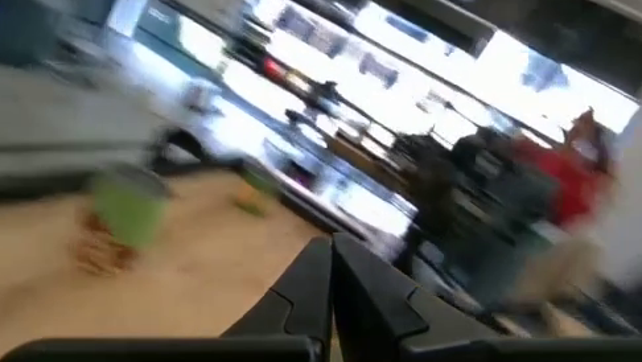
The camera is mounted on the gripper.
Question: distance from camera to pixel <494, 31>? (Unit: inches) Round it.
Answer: It's 150 inches away.

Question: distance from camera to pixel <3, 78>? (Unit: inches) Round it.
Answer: It's 111 inches away.

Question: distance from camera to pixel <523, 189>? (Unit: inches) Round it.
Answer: It's 25 inches away.

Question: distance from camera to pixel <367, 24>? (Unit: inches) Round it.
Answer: It's 157 inches away.

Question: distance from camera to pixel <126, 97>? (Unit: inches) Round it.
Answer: It's 156 inches away.

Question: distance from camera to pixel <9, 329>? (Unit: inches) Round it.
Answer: It's 11 inches away.

